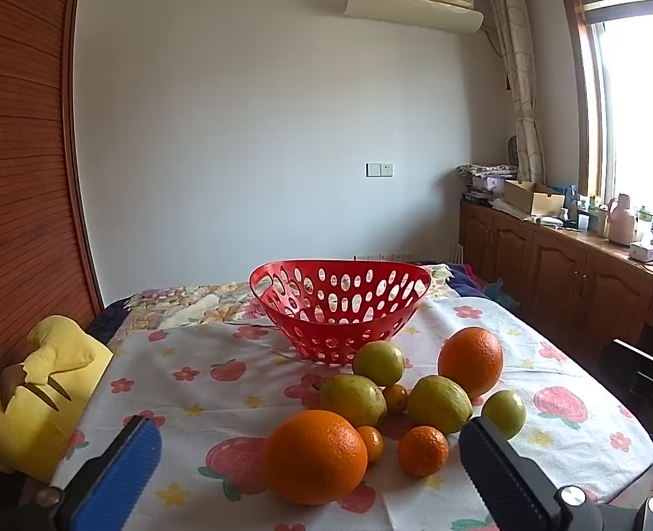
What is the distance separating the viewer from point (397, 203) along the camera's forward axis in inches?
90.56

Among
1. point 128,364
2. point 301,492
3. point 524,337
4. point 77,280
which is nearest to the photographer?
point 301,492

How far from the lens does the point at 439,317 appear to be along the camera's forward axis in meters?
0.580

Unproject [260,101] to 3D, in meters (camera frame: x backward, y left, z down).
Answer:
(-1.974, 0.380, -0.998)

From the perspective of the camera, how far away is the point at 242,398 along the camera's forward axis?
394 millimetres

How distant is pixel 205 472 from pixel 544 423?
370mm

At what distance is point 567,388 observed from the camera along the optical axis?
1.223 ft

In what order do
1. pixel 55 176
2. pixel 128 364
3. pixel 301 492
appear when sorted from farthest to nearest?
pixel 55 176, pixel 128 364, pixel 301 492

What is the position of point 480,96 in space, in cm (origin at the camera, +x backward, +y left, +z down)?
(-214.1, -107.0, -121.4)

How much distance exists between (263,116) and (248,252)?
0.865m

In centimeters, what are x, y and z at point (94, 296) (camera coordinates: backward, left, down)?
(-114.7, 88.0, 8.8)

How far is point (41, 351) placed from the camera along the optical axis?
20.05 inches

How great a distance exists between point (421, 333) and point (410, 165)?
6.257 feet

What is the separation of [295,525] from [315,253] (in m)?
2.112

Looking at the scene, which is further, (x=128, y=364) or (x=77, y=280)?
(x=77, y=280)

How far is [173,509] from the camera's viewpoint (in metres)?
0.234

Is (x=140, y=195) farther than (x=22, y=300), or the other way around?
(x=140, y=195)

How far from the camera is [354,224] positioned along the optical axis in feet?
7.557

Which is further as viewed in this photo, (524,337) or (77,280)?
(77,280)

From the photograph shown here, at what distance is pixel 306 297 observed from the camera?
58.1cm

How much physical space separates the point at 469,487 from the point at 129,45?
2.548 m

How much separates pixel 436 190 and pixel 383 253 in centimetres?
56.8

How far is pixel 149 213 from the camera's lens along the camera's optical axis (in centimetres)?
204.9
